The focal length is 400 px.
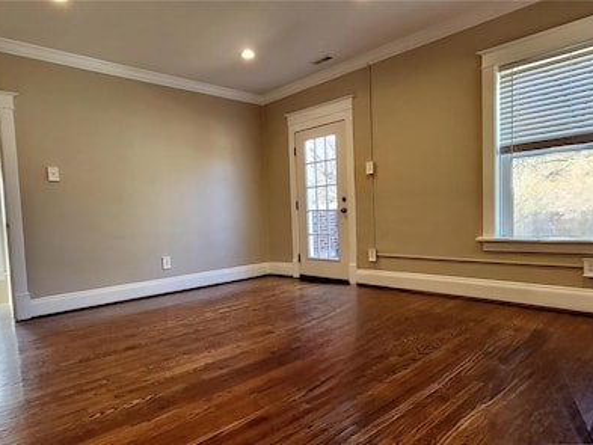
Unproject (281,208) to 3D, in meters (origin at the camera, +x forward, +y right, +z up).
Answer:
(5.04, -0.19, 0.17)

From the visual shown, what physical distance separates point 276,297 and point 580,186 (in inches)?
102

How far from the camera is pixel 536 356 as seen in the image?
201cm

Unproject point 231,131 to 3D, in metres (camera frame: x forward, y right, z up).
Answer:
(4.85, -0.78, 1.10)

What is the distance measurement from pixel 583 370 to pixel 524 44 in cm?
230

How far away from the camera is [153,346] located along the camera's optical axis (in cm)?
250

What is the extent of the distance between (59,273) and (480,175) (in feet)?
12.2

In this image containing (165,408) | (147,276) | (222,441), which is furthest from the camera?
(147,276)

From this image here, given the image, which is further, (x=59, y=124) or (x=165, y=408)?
(x=59, y=124)

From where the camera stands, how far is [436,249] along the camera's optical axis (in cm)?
353

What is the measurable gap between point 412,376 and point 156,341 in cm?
162

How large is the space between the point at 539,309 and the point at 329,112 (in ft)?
9.03

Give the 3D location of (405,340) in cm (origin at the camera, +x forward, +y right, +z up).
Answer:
(236, 65, -70)

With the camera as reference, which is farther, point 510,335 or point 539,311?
point 539,311

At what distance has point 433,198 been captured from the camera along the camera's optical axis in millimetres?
3515

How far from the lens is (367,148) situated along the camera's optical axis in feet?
13.2

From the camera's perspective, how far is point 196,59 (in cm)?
382

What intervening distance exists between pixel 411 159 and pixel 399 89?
666 mm

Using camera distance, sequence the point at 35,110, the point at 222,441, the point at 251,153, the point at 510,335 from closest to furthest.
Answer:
the point at 222,441 → the point at 510,335 → the point at 35,110 → the point at 251,153

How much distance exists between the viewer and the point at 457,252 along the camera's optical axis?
3.38 m

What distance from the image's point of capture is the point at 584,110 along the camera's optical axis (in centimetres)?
270

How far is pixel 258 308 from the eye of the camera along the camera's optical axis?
336cm

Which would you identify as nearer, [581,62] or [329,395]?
[329,395]
